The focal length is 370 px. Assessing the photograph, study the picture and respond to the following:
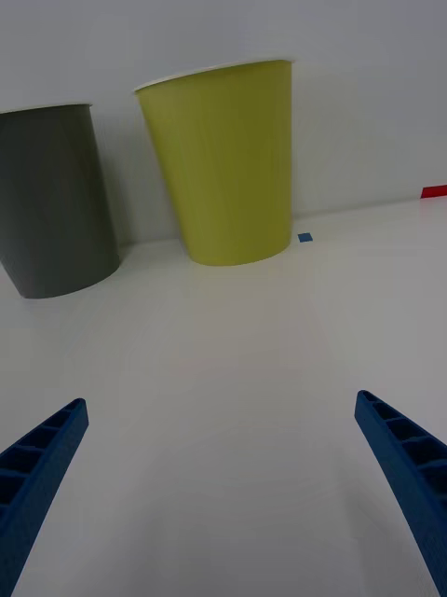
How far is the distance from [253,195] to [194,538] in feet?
1.22

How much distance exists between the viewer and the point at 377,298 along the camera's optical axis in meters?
0.36

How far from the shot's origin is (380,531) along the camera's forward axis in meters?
0.17

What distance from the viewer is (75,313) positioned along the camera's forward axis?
44.6cm

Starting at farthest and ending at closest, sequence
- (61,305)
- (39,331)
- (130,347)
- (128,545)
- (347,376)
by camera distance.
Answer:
(61,305), (39,331), (130,347), (347,376), (128,545)

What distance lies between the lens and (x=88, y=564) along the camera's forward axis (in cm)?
18.1

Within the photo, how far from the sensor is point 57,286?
500 mm

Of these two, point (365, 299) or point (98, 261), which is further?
point (98, 261)

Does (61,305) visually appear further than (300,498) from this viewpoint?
Yes

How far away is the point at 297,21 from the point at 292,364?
49.3 cm

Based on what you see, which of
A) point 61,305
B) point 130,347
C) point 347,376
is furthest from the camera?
point 61,305

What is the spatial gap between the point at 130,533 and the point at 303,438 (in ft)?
0.36

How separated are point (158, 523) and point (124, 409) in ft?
0.33

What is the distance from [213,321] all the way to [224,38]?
0.42m

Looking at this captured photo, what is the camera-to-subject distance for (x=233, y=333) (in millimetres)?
348

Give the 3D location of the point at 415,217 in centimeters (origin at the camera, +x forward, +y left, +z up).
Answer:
(54.9, -29.3, 12.3)

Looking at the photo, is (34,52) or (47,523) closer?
(47,523)

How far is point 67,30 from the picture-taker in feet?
1.67

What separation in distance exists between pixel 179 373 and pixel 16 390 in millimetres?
150

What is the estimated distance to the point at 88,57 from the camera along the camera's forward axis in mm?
524

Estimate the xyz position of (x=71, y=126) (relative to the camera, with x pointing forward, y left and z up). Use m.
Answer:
(0.440, 0.184, 0.210)

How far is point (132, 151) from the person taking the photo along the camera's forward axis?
1.944 ft

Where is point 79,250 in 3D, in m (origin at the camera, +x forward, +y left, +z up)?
(0.495, 0.194, 0.066)
